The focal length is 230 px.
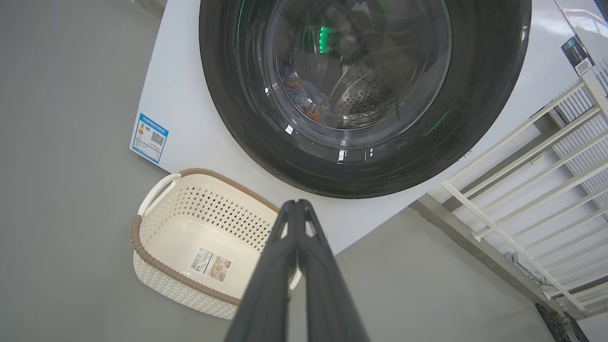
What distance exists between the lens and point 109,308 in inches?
13.39

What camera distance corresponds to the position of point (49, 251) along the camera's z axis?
0.34m

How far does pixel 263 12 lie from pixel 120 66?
598mm

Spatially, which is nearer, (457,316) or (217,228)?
(217,228)

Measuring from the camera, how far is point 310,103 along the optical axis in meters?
0.45

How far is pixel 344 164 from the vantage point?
0.45 metres

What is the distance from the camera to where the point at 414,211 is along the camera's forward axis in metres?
1.46

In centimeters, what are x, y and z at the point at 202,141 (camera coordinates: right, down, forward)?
(-21.2, -5.3, 48.9)

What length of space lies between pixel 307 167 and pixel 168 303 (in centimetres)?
33.8

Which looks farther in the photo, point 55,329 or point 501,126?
point 501,126

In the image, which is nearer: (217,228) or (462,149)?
(462,149)

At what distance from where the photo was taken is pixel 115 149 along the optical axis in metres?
0.52

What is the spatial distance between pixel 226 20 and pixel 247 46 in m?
0.05

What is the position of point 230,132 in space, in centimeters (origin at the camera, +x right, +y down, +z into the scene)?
(-13.5, -6.4, 43.4)

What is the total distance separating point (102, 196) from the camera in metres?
0.44

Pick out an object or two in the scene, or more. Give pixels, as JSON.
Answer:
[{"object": "white railing", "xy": [522, 189]}]

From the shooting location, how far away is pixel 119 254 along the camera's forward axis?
1.298ft

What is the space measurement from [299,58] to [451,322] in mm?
1095
